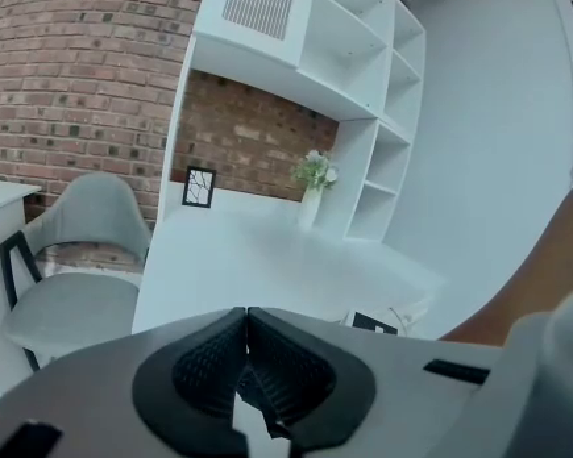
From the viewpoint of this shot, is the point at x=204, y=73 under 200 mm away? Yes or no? no
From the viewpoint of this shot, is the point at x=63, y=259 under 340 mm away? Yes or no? no
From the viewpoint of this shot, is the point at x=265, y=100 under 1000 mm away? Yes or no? yes
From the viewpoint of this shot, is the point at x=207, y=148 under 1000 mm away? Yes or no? yes
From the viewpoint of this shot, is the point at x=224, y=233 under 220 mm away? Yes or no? no
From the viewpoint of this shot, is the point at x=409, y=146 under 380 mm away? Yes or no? no
